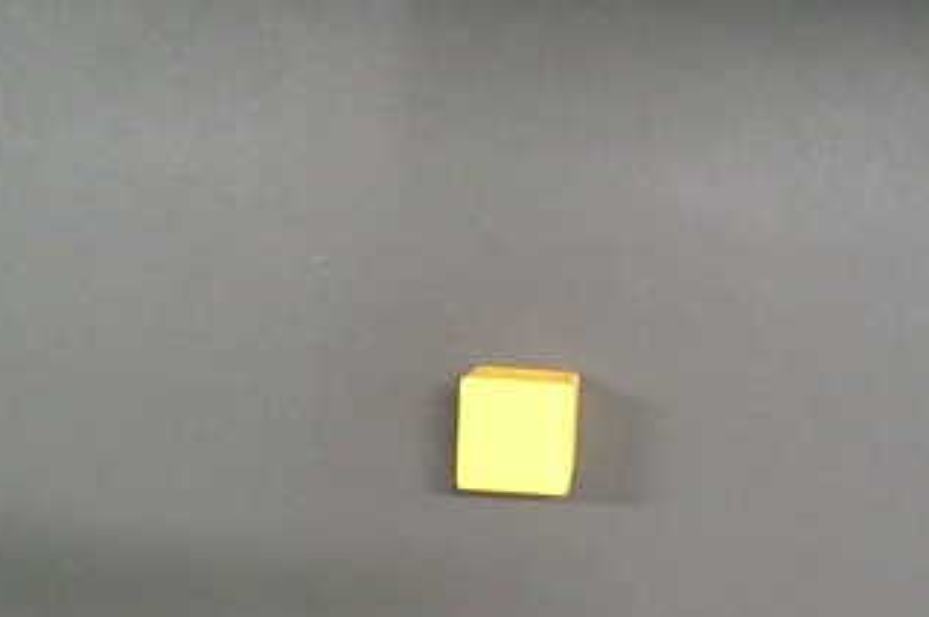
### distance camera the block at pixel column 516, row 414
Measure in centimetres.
It's roughly 49.0 cm from the lens.

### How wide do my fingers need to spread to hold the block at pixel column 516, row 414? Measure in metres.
Best guess: 0.051 m.

